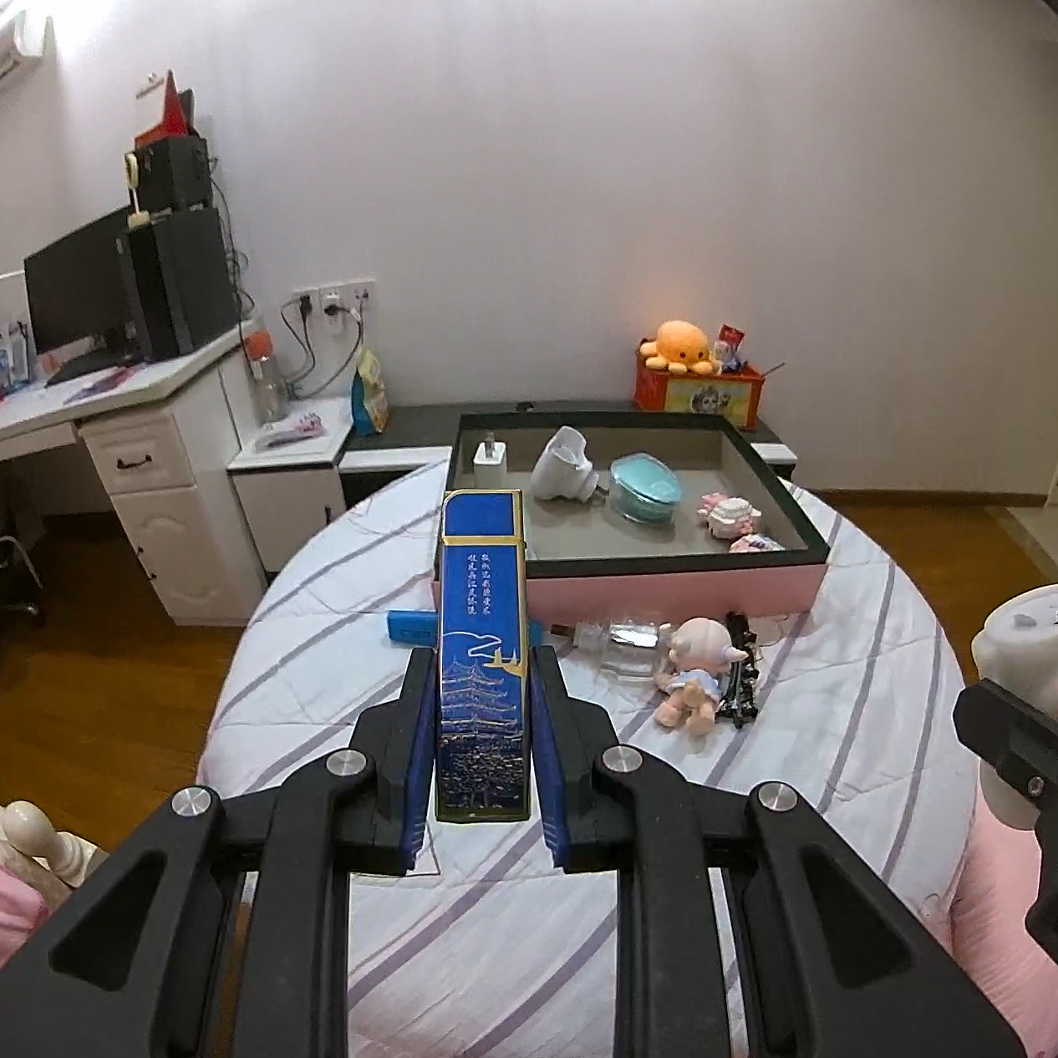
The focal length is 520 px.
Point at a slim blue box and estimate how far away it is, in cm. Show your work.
Position in the image: (481, 607)
Opposite edges: (439, 655), (527, 655)
Apparent size = 527 - 439 = 88 px
Physical size ≈ 2.0 cm
Distance = focal length · physical size / apparent size = 520 · 2.0 / 88 = 11.8 cm
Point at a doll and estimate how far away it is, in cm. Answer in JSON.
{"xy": [704, 653], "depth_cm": 28.3}
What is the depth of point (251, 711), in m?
0.29
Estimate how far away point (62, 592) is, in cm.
148.6
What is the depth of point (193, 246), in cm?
102.1
